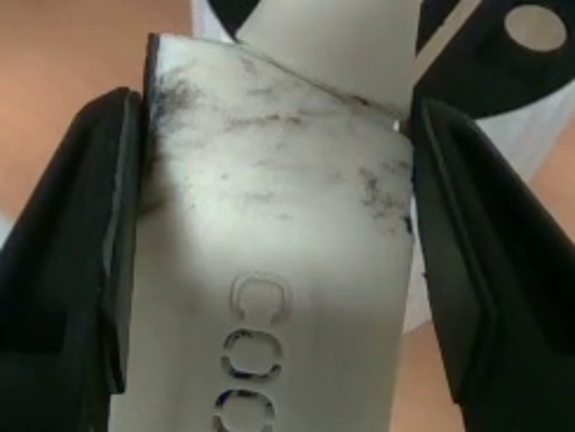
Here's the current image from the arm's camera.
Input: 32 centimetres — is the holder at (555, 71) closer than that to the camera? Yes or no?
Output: yes
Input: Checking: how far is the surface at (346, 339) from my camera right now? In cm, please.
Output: Around 11.9 centimetres.
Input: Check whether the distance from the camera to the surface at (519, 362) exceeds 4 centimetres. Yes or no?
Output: yes
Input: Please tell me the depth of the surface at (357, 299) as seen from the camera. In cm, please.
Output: The camera is 11.8 centimetres from the surface at (357, 299).
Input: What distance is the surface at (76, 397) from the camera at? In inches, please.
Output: 3.0 inches, roughly.
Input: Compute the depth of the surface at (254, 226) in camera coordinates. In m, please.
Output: About 0.116 metres from the camera.
